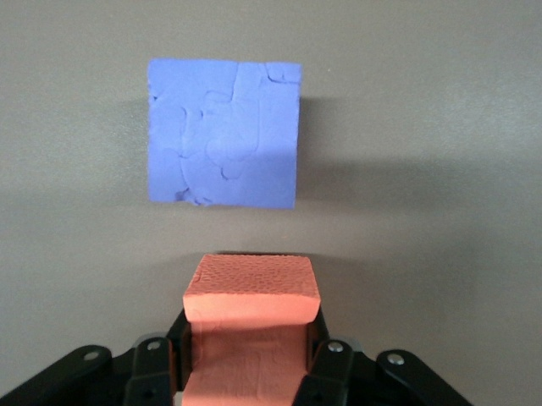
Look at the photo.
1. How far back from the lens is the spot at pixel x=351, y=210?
19.6 centimetres
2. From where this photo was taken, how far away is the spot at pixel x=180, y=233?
19.9 centimetres
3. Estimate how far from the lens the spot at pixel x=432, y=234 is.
19.7 centimetres
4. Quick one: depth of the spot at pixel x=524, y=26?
18.1 centimetres
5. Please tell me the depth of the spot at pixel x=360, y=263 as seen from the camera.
20.0 centimetres
